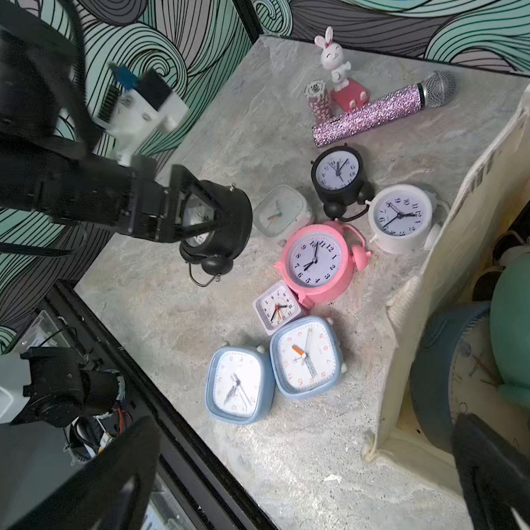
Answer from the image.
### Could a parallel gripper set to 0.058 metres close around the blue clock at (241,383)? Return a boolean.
false

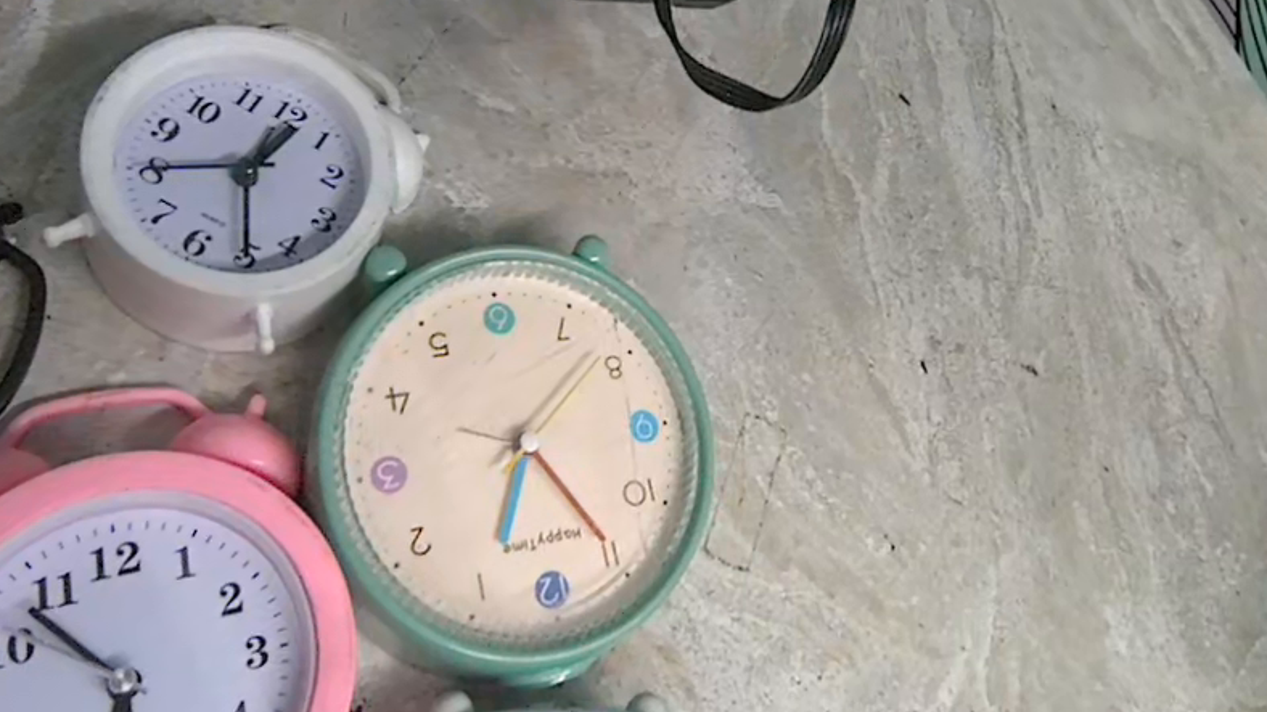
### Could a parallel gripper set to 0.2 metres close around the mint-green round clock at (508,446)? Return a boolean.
true

